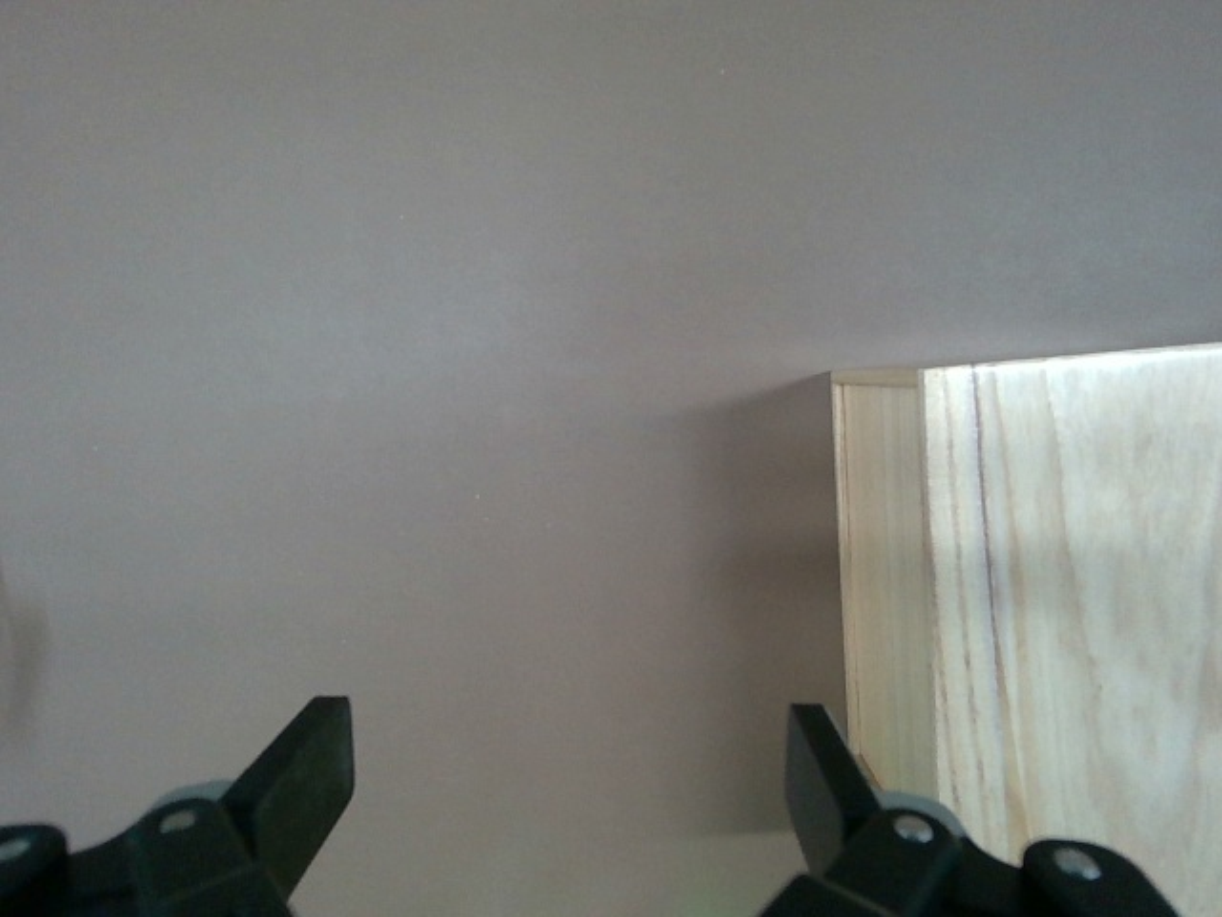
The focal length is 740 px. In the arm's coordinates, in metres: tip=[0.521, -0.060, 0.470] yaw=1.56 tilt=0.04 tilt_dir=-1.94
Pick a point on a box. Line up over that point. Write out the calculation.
Box: at (1033, 610)
Going straight down, the gripper lands at: (628, 498)
Offset right in the picture ≈ 0.240 m
Offset up in the picture ≈ -0.044 m
Picture right, in the arm's axes = (cos(yaw), sin(yaw)) = (cos(1.56), sin(1.56)) = (0.011, 1.000)
Picture up, in the arm's axes = (-sin(yaw), cos(yaw)) = (-1.000, 0.011)
Move = offset right * picture right + offset up * picture up = 0.240 * (0.011, 1.000) + (-0.044) * (-1.000, 0.011) = (0.047, 0.240) m
Goal = tip + move = (0.521, -0.060) + (0.047, 0.240) = (0.568, 0.180) m
Length of the move = sqrt(0.047^2 + 0.240^2) = 0.245 m
Lined up before the move (within 0.02 m)? 0.245 >= 0.02, so no
